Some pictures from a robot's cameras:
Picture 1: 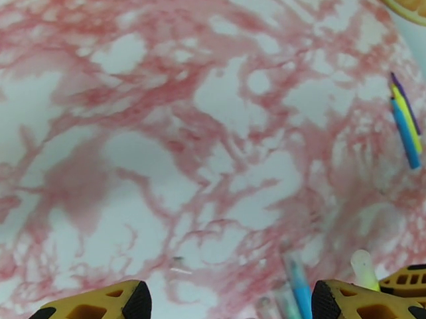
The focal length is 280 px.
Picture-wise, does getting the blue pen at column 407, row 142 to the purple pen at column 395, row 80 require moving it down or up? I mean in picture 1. up
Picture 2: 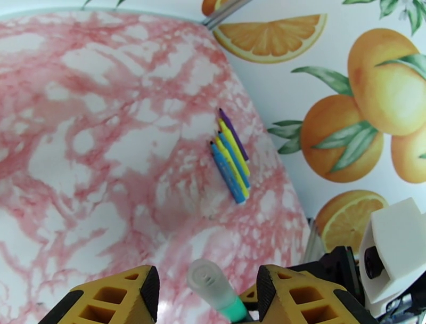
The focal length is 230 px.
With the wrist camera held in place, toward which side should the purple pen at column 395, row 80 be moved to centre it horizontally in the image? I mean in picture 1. left
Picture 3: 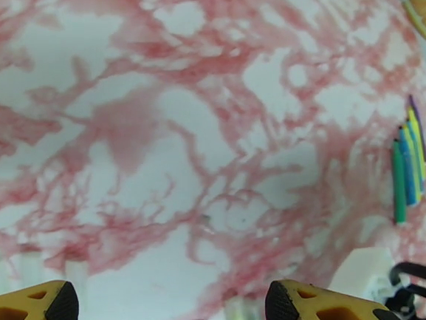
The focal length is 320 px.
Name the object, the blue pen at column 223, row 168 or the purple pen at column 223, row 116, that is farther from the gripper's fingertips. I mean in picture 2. purple pen
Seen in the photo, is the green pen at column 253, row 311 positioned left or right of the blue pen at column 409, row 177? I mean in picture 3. left
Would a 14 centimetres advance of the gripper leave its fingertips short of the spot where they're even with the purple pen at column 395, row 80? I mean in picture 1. yes
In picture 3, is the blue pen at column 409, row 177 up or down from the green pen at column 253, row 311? up
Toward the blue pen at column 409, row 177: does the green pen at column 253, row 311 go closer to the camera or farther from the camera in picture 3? farther
